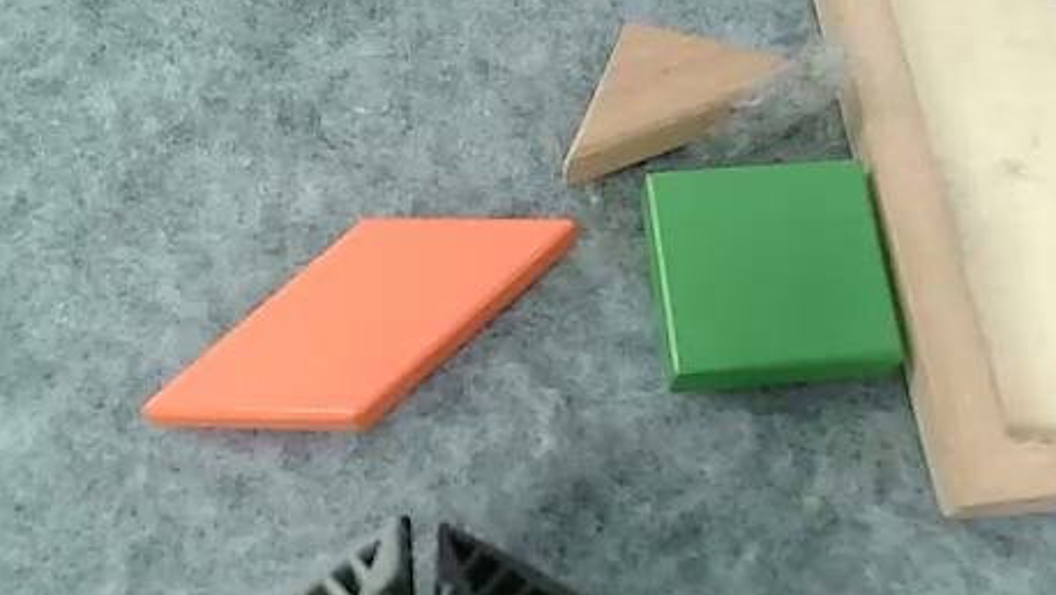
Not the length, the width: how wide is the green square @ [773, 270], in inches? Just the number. 1.3
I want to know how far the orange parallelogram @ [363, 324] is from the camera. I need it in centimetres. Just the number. 15.7
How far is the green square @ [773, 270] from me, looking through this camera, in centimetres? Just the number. 15.4
